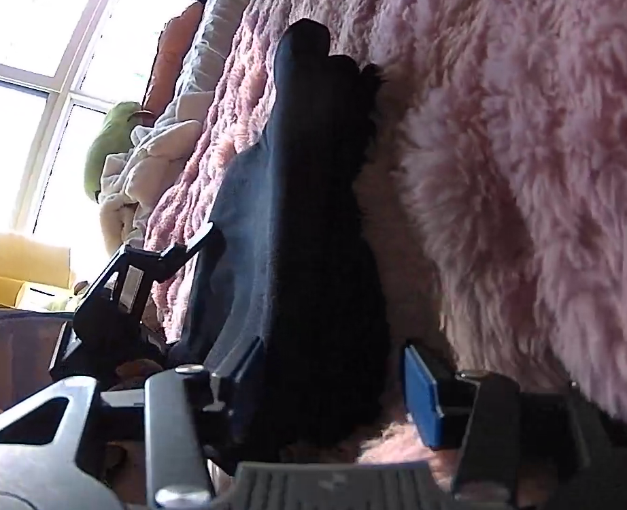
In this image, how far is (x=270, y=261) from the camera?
0.205 meters

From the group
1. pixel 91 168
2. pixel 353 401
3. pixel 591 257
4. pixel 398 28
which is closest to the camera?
pixel 591 257

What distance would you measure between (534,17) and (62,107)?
2165 mm

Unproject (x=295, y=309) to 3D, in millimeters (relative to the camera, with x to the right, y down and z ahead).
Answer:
(-7, 21, 193)

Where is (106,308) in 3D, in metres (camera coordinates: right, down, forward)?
(-0.156, 0.041, 0.362)

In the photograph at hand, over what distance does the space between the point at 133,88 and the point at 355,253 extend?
211.5cm

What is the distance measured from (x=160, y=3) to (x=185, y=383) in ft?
7.868

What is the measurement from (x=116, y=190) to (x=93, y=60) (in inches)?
38.96

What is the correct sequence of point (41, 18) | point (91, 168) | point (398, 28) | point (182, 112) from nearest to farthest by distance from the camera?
point (398, 28)
point (182, 112)
point (91, 168)
point (41, 18)

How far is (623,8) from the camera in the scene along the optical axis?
0.094 m

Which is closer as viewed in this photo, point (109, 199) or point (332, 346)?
point (332, 346)

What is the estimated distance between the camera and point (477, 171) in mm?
148

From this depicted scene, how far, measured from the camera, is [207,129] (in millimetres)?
1105

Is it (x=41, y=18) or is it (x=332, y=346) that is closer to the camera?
(x=332, y=346)

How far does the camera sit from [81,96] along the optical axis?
1.939m

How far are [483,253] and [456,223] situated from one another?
0.052ft

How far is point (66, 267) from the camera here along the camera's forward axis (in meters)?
1.282

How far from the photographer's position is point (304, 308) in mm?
194

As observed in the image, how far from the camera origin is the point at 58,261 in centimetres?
128.0

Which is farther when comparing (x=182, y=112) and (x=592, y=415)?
(x=182, y=112)

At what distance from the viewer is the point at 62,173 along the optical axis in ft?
6.387

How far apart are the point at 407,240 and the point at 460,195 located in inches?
1.56

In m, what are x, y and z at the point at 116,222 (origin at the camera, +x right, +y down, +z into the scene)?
(-0.550, -0.085, 1.357)
